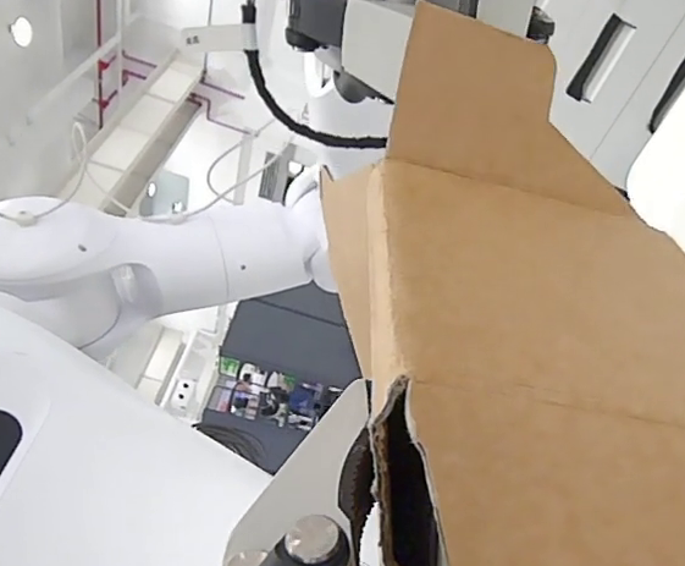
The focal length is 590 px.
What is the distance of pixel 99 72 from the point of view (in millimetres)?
6207

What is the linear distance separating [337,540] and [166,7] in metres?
7.208

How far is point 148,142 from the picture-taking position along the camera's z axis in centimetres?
600.6

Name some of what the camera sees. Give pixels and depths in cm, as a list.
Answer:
- carton (656, 529): 6.8 cm

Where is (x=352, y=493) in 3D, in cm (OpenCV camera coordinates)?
(0.1, 3.5, 9.6)

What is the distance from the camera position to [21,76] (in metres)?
5.352

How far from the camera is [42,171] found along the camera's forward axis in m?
5.672

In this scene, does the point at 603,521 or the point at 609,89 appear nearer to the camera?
the point at 603,521

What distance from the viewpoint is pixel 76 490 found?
1.064 feet

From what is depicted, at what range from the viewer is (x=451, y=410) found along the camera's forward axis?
0.079m

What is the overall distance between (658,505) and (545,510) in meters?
0.018

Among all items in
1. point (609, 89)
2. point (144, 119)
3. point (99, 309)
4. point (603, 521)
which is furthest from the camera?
point (144, 119)

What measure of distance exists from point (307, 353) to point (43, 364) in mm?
4109

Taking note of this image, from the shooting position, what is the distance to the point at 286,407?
178.27 inches

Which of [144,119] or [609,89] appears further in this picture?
[144,119]

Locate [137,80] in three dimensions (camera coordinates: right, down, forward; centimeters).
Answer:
(-201.4, -195.9, 650.6)

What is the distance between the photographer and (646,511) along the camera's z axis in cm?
7.0

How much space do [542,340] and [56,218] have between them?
0.495 meters
